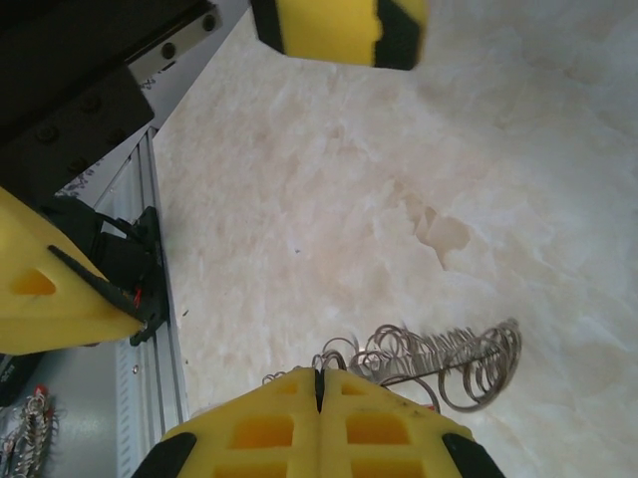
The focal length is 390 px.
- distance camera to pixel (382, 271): 10.6 inches
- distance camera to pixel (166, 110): 26.5 inches
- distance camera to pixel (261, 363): 12.4 inches
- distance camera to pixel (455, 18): 11.7 inches
